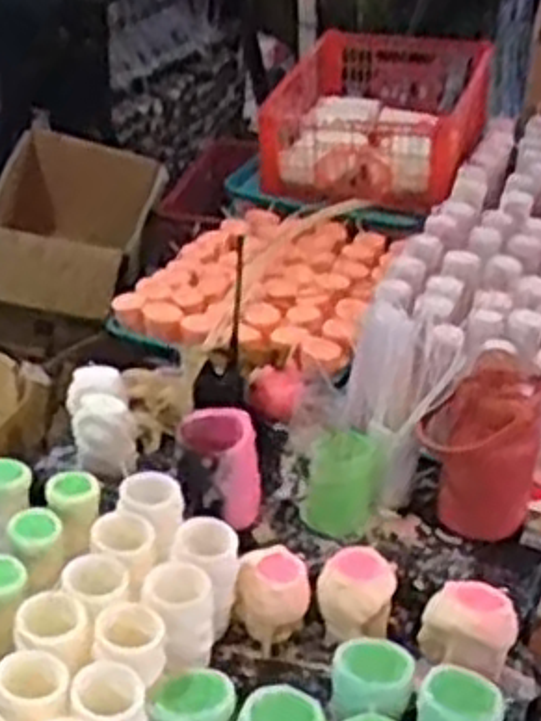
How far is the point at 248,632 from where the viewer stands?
1061 mm

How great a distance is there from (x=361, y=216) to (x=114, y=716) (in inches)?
39.80

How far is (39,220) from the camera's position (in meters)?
2.520

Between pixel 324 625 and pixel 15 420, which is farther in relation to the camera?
pixel 15 420

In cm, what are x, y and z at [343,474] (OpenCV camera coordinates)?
(7.5, 11.9, 119.5)

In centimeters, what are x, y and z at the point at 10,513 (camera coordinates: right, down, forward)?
(-24.6, 14.5, 108.2)

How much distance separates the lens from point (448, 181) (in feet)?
5.480

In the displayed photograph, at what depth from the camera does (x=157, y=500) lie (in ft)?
3.540

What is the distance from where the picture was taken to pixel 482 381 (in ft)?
3.753

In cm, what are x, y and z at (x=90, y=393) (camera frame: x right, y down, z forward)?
(-19.1, 3.5, 122.6)

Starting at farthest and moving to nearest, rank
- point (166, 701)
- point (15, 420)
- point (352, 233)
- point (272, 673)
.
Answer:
1. point (352, 233)
2. point (15, 420)
3. point (272, 673)
4. point (166, 701)

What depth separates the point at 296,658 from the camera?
41.82 inches

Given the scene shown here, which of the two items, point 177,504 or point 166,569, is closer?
point 166,569

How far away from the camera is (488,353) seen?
1.187m

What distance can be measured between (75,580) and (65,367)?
3.986ft

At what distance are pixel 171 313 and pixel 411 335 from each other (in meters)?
0.383

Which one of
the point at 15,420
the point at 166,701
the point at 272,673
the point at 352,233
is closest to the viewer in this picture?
the point at 166,701

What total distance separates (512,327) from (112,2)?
1.831 meters

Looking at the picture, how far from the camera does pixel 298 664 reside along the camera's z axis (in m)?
1.054

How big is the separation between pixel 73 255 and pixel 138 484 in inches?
41.90

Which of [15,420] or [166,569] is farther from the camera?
[15,420]

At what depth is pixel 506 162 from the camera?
1.768m

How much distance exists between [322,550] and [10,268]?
1.121 m
